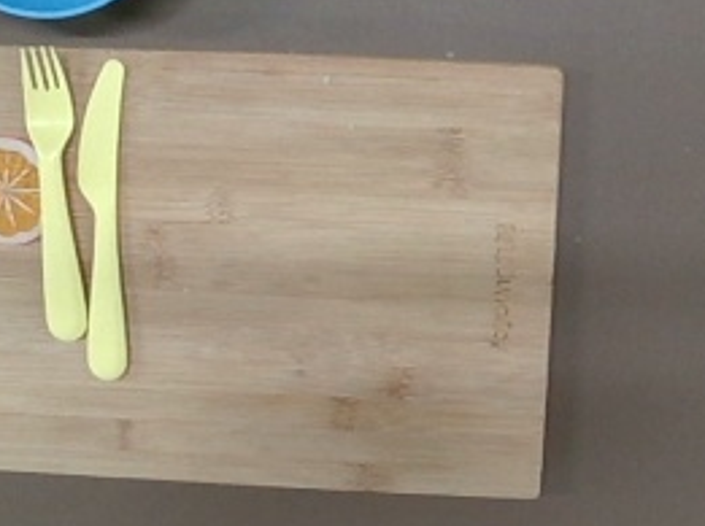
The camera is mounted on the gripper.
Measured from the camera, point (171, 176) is 21.9 inches away.
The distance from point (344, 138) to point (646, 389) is 8.4 inches.
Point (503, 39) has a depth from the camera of 21.1 inches.
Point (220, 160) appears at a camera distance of 21.7 inches.
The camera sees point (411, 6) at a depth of 21.1 inches.
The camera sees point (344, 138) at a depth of 21.4 inches.
